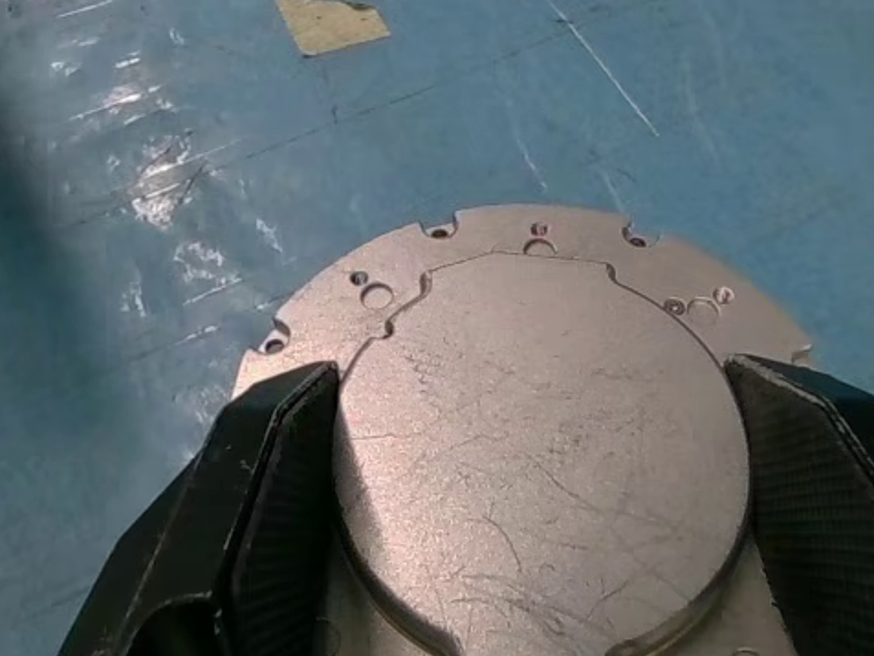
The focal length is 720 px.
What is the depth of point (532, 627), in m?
0.077
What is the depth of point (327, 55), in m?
0.191
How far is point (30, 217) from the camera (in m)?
0.168
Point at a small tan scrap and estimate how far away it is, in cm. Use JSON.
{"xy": [330, 22], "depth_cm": 19.7}
